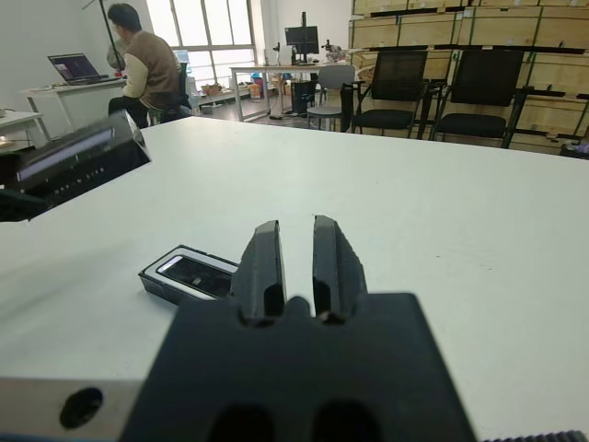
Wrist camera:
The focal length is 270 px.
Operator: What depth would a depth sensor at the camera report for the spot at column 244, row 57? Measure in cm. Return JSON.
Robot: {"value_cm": 468.1}
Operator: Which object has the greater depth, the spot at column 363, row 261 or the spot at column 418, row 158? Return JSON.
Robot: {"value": "spot at column 418, row 158"}
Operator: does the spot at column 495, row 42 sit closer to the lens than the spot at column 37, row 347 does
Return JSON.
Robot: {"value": false}
